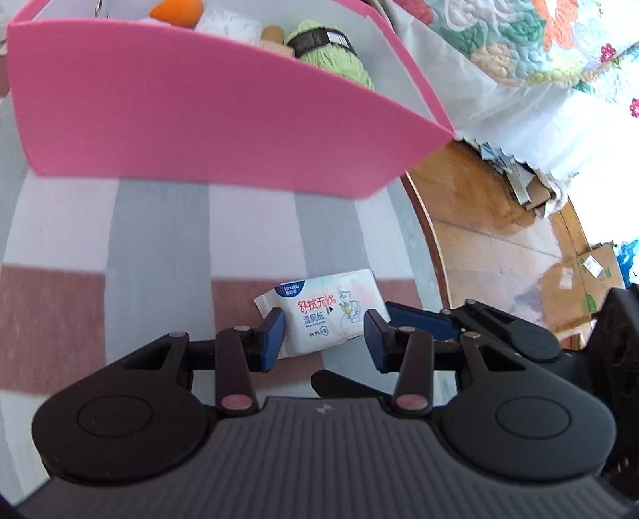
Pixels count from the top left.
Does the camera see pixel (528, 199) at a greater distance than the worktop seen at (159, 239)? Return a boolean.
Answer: True
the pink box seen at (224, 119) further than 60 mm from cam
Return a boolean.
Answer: True
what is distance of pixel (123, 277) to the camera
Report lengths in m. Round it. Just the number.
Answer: 0.14
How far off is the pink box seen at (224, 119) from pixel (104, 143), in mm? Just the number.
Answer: 69
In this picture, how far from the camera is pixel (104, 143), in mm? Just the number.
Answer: 123
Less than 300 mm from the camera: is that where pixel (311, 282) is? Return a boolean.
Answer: True
